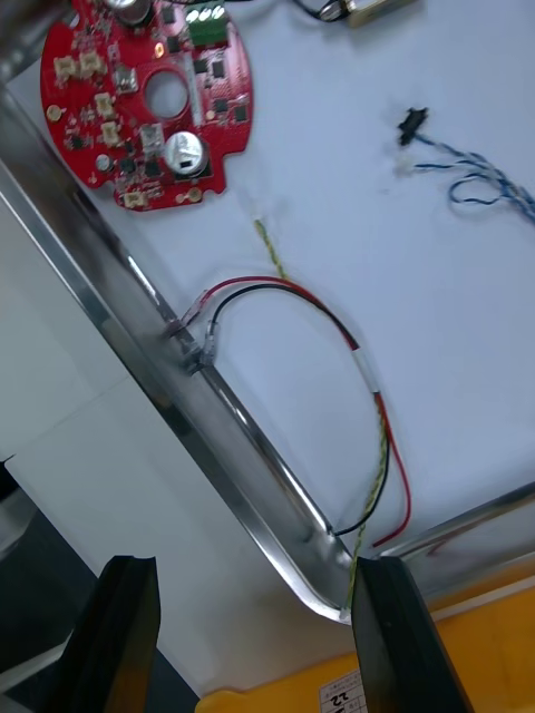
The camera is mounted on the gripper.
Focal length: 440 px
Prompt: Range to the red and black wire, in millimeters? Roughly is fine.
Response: About 209 millimetres

